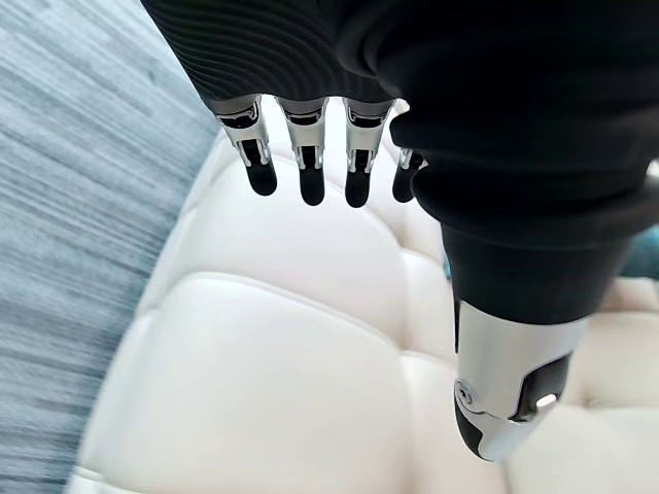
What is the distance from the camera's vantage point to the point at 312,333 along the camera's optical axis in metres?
0.351

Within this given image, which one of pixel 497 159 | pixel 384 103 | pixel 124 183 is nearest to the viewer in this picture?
pixel 497 159

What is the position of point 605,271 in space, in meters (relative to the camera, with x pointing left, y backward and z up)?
(-0.045, -0.053, -0.001)

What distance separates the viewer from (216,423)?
10.67 inches

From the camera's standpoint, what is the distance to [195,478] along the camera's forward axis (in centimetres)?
24.9

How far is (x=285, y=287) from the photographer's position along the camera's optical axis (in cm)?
35.3

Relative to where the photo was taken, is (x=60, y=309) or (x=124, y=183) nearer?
(x=60, y=309)

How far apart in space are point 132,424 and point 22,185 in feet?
1.644

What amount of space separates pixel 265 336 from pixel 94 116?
2.100ft

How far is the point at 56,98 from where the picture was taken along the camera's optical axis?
605 millimetres

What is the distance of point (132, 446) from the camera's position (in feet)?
0.868

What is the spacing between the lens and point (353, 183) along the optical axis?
18.4 cm

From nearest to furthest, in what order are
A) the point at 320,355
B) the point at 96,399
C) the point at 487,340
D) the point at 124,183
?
the point at 487,340 → the point at 320,355 → the point at 96,399 → the point at 124,183

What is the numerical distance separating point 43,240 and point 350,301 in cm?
51.6

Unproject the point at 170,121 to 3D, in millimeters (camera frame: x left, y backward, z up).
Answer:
(387, -753, 335)

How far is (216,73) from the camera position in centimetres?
8.8

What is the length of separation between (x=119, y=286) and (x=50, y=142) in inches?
11.31

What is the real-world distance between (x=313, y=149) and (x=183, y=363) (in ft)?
0.775

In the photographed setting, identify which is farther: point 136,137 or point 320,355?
point 136,137

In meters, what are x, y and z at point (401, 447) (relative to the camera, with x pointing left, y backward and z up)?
(-0.078, -0.390, -0.220)

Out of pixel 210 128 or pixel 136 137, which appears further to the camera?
pixel 210 128

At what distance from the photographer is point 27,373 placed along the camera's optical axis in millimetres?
460

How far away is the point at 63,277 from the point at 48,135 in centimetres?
26.8
